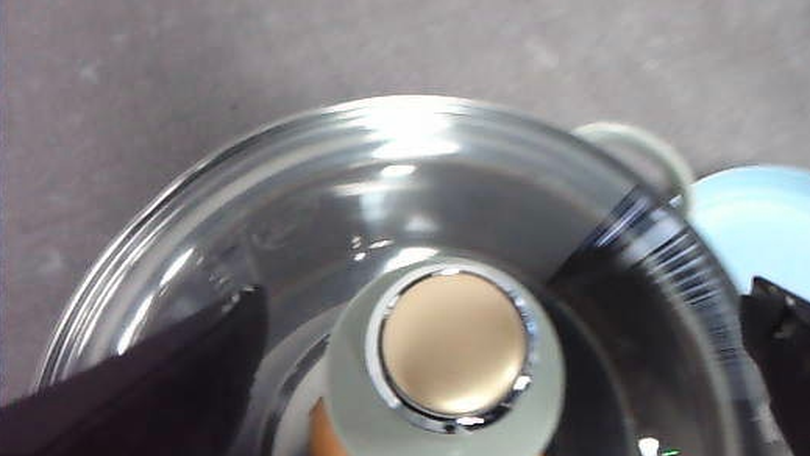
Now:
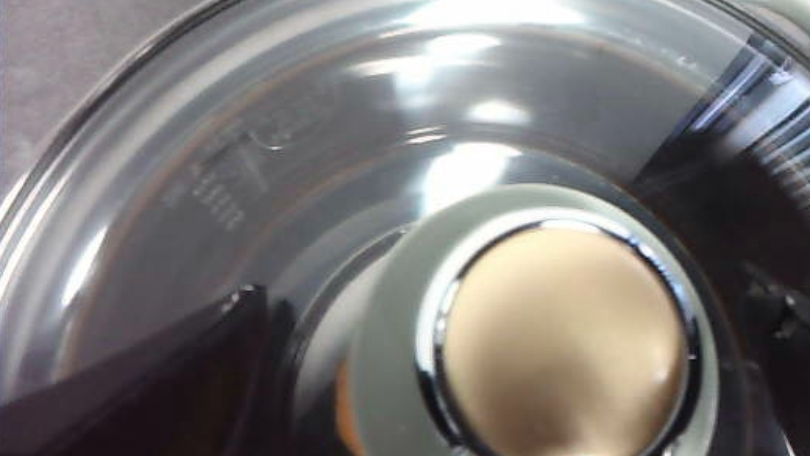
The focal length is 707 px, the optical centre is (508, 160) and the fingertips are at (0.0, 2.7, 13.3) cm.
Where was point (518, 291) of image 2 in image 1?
[426, 311]
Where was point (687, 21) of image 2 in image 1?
[563, 156]
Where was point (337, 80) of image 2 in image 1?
[318, 198]
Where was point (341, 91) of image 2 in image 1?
[319, 206]
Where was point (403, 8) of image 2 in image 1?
[367, 147]
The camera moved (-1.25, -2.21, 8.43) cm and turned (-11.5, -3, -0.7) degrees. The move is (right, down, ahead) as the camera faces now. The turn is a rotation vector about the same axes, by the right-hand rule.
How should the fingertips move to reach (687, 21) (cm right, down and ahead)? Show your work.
Same point in image 1: (563, 156)
Lens distortion: small
Corrected for the turn = (563, 156) rotated by (11.5, 3, 0.7) degrees = (603, 12)
Shift in x = 603 − 687 = -84 px
Pixels from centre = 603 − 508 = 95 px
Depth = (focal length × move right − pixels from centre × move ahead) / shift = (707 × (-1.25) − 95 × 8.43) / (-84) = (-883.75 − 800.85) / (-84) = -1684.6 / (-84) = 20.1 cm
Right of the camera = (x − centre x) × depth / focal length = (687 − 508) × 20.1 / 707 = 5.1 cm
Down from the camera = (y − centre y) × depth / focal length = (21 − 160) × 20.1 / 707 = -4.0 cm
From the fingertips = (right, down, depth) − fingertips = (5.1, -4.0, 20.1) − (0.0, 2.7, 13.3) = (5.1, -6.7, 6.8) cm
Between the fingers? no
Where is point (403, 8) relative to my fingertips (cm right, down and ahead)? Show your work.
Same point in image 1: (367, 147)
Lens distortion: small
Corrected for the turn = (367, 147) rotated by (11.5, 3, 0.7) degrees = (403, 2)
Shift in y = 2 − 8 = -6 px, too small to triangulate
Estimated depth ≈ 19.5 cm
Right of the camera = (x − centre x) × depth / focal length = (403 − 508) × 19.5 / 707 = -2.9 cm
Down from the camera = (y − centre y) × depth / focal length = (8 − 160) × 19.5 / 707 = -4.2 cm
From the fingertips = (right, down, depth) − fingertips = (-2.9, -4.2, 19.5) − (0.0, 2.7, 13.3) = (-2.9, -6.9, 6.2) cm
Between the fingers? no
